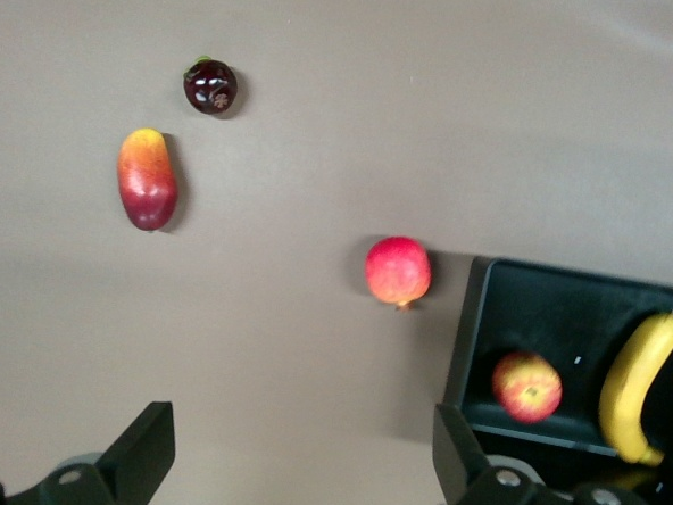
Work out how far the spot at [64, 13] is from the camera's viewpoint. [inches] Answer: 22 in
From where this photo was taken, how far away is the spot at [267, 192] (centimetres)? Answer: 55 cm
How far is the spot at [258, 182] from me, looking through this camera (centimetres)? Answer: 55 cm
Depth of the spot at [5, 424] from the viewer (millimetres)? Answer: 621 mm
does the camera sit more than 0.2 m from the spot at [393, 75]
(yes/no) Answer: yes
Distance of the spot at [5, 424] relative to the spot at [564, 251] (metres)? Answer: 0.80 m
